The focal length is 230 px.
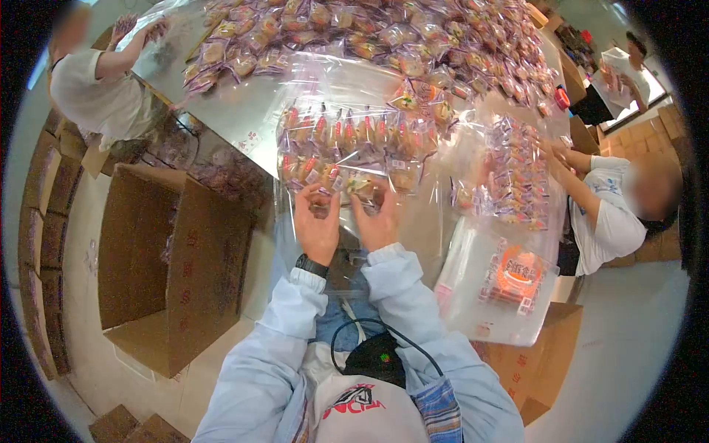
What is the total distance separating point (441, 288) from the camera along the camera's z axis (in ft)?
1.444

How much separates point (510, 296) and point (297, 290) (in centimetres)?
51.3

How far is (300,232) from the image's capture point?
0.382 meters

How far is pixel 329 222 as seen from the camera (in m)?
0.391

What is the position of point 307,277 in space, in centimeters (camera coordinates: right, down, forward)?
(-7.0, 9.5, 36.2)

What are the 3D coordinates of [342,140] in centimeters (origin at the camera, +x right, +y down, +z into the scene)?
(-1.4, -15.3, 42.5)

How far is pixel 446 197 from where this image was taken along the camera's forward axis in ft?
1.615

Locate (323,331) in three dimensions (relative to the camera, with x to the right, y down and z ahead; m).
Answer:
(-0.056, 0.239, 0.442)

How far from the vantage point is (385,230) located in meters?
0.407

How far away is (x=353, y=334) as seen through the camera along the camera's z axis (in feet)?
1.494

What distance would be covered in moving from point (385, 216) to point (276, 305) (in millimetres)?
242

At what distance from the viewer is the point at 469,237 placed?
458mm

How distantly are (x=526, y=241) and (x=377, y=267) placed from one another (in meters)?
0.454

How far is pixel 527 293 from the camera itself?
1.490ft

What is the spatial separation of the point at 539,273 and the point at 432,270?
34.8cm

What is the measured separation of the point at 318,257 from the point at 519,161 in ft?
1.826

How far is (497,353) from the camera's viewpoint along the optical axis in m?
0.684
